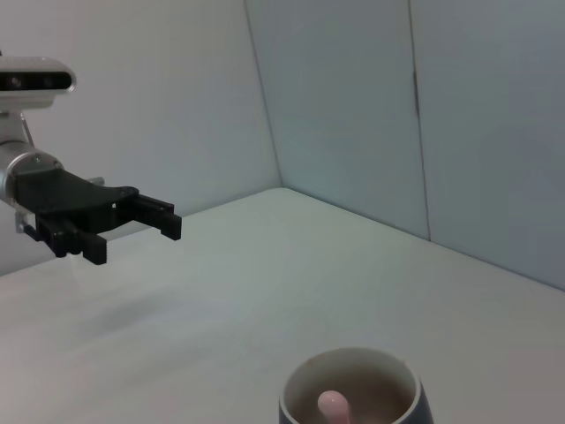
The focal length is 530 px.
which nearer point (475,322) vs point (421,161): Point (475,322)
point (539,339) camera depth: 454mm
depth to point (243,373): 477mm
